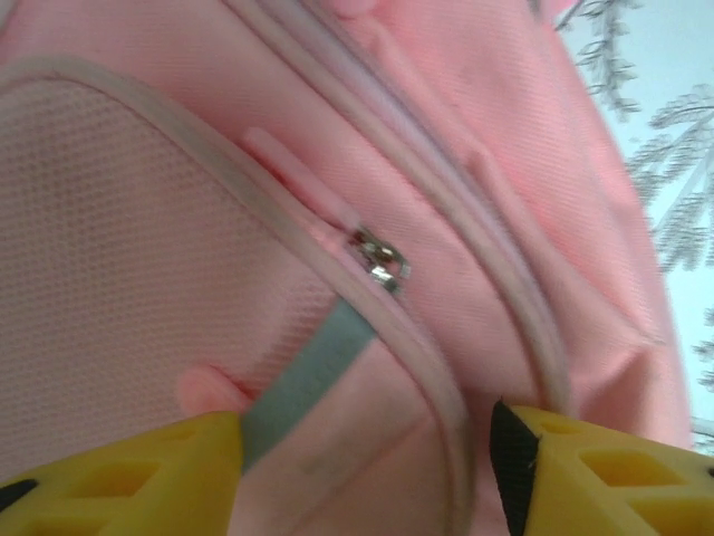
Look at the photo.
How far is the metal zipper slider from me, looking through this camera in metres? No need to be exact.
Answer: 0.09 m
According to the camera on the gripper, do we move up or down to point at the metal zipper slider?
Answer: up
